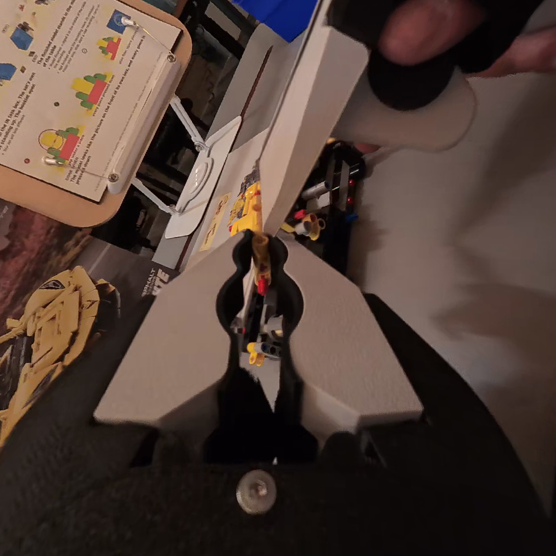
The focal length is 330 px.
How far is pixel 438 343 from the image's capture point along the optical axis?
166 millimetres

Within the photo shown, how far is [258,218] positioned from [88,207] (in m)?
0.378

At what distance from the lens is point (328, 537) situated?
4.7 cm

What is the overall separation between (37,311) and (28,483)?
404mm

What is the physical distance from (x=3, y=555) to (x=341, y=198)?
23.9cm

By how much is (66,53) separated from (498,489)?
59.7 centimetres

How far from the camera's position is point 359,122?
103 millimetres

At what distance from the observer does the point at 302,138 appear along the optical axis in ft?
0.323

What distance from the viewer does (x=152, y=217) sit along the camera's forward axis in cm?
301.7

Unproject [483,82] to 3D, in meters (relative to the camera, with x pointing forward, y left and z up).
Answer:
(0.200, -0.124, 0.120)

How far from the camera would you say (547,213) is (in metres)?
0.150

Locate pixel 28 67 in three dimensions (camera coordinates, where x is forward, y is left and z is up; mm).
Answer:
(411, 332, 282)

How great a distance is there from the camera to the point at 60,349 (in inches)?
15.39

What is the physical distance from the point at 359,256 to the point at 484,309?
0.086m

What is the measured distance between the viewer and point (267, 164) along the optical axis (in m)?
0.112

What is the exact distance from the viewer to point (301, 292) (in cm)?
9.7

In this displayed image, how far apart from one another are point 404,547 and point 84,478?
1.95 inches

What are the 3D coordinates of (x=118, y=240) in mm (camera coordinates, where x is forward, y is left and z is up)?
(1959, 973, 237)
